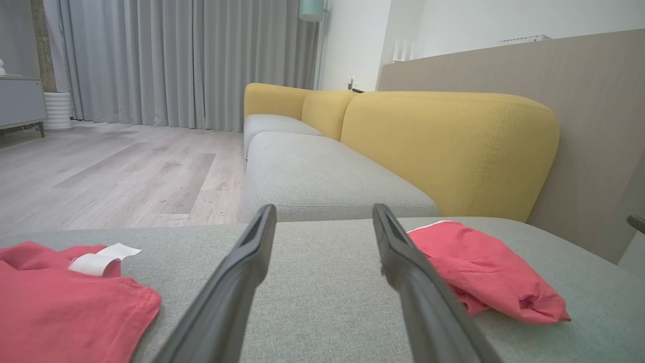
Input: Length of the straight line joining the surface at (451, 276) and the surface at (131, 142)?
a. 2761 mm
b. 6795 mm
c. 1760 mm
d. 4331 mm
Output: a
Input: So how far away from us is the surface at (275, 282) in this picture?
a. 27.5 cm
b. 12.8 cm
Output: a
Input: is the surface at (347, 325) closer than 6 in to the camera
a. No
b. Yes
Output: a
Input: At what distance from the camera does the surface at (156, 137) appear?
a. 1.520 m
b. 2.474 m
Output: b
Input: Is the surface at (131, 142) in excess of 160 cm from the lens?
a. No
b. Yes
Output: b
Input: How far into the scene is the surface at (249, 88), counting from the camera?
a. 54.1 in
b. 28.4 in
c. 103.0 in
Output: c
